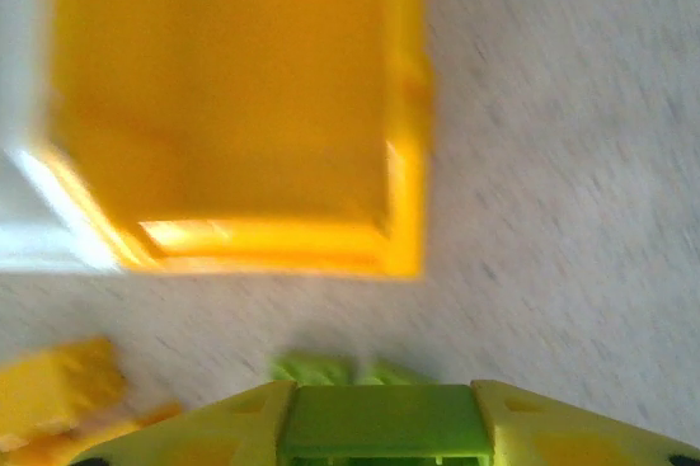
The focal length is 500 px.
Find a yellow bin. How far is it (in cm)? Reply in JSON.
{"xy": [240, 116], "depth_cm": 22.6}
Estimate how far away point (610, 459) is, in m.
0.066
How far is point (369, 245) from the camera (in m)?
0.180
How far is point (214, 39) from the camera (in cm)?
22.9
